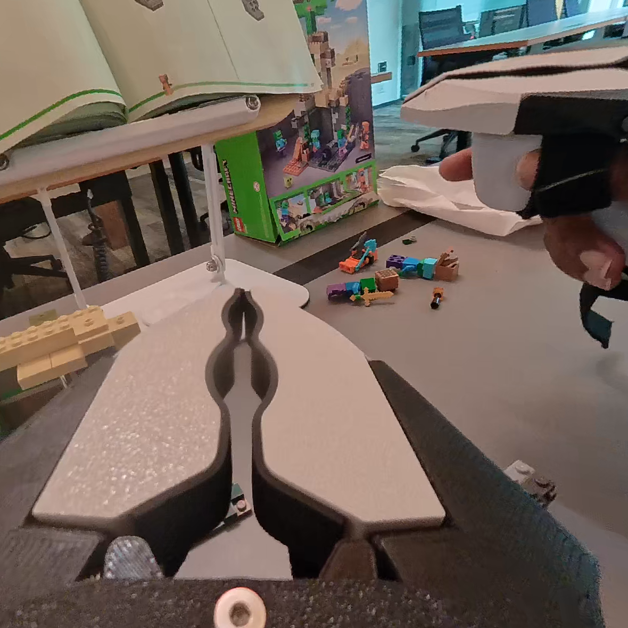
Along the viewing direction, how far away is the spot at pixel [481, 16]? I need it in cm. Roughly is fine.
~529cm

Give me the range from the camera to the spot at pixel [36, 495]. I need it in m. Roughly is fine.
~0.06m

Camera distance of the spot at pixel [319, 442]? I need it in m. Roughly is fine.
~0.08m

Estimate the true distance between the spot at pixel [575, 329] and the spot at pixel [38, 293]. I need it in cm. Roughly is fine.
~238cm

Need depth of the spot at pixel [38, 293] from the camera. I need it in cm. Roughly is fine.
~206cm

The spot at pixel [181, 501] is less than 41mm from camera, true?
No

